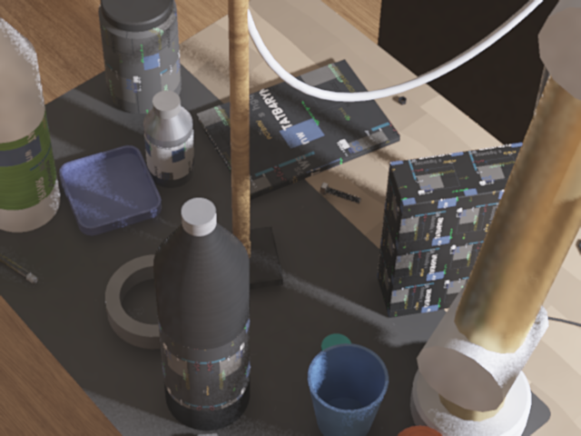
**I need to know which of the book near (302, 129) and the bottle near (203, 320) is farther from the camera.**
the book

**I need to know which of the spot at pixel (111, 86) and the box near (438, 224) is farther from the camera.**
the spot at pixel (111, 86)

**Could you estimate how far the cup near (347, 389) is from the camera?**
1.56 m

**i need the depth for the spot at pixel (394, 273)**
1.57 m

